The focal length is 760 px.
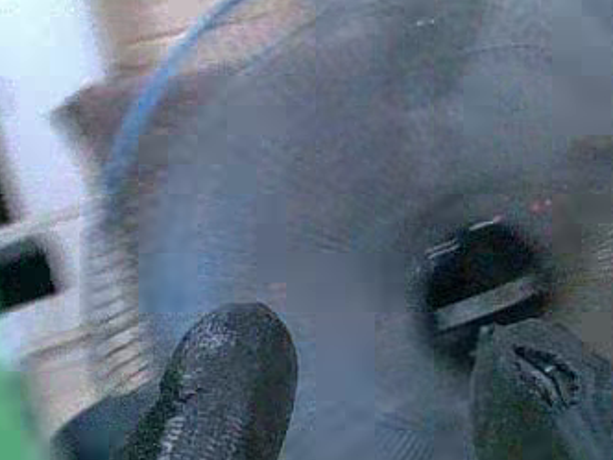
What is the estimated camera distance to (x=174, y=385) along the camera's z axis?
3.00 inches

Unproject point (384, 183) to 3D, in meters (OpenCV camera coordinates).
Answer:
(0.043, -0.024, 0.409)

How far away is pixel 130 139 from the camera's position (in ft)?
1.372

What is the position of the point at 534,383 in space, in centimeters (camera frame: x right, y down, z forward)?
(2.3, 1.5, 7.4)

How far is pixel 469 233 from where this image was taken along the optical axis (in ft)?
1.359

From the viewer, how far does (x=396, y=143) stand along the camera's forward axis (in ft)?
1.345

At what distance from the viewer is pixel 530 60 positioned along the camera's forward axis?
41.9cm

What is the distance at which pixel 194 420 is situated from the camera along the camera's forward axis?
68 millimetres

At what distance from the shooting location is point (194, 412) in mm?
69

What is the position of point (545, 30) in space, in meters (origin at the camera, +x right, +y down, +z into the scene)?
(0.132, -0.110, 0.420)

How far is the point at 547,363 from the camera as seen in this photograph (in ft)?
0.248

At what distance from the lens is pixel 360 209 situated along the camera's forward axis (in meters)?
0.408
